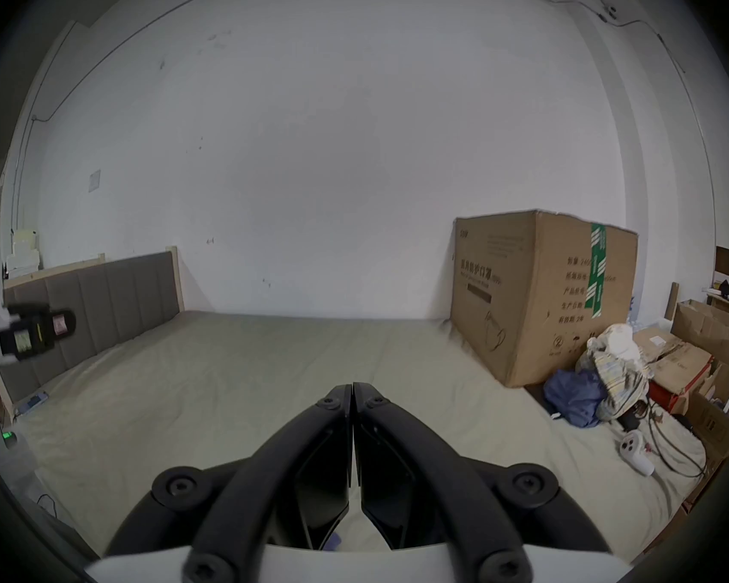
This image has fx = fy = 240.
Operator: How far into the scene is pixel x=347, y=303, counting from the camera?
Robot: 1.191 m.
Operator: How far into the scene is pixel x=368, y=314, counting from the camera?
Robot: 1.203 m.
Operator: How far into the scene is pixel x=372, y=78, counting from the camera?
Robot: 0.909 m.
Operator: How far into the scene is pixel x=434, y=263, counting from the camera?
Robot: 1.137 m.
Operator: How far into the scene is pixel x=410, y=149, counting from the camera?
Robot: 1.004 m.
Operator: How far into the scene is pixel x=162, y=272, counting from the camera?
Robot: 1.008 m.
